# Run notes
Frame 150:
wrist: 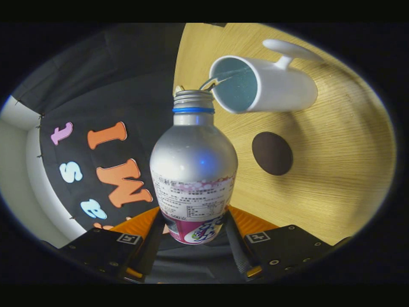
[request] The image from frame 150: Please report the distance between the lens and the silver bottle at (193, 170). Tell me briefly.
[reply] About 8.0 centimetres.
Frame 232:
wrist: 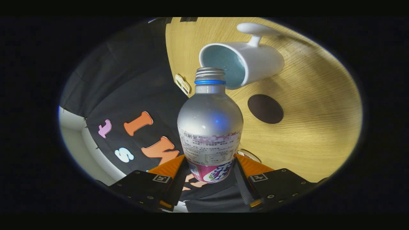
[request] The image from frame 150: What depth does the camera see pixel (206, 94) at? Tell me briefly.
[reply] Somewhere near 8.8 centimetres.
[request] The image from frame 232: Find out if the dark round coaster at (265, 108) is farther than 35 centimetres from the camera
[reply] nope
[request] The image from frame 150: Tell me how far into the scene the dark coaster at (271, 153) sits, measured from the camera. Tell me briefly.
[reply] That's 18.8 centimetres.
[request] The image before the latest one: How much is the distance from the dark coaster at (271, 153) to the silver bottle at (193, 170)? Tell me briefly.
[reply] Roughly 15.1 centimetres.
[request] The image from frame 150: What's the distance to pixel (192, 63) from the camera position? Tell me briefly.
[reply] Estimated at 31.1 centimetres.
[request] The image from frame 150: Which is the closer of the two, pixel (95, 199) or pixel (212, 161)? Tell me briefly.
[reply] It's pixel (212, 161).
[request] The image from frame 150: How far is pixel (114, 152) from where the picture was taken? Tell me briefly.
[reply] Somewhere near 57.1 centimetres.
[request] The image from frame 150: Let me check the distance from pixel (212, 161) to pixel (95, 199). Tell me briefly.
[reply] approx 81.7 centimetres
